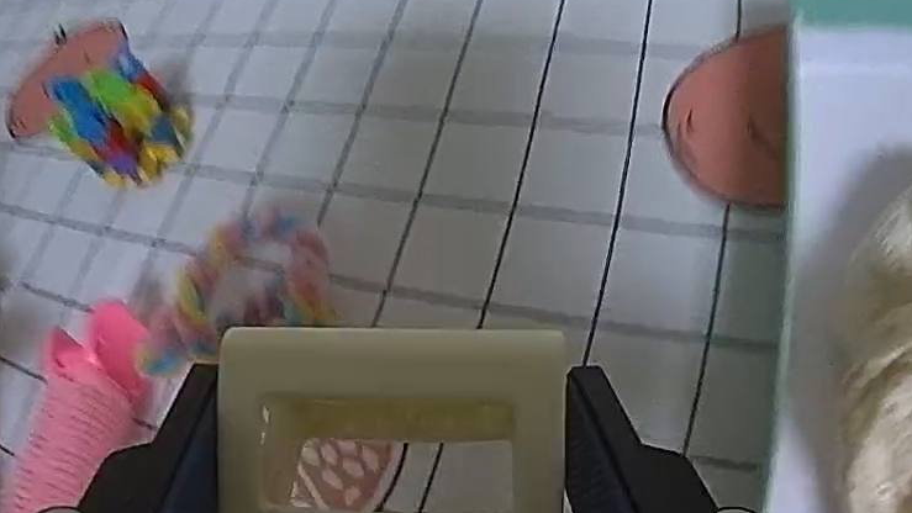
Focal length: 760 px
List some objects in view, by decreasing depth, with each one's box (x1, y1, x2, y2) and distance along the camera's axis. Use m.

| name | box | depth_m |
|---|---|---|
| colorful puzzle ball | [47, 43, 189, 185] | 0.241 |
| colorful braided ring | [139, 206, 334, 379] | 0.193 |

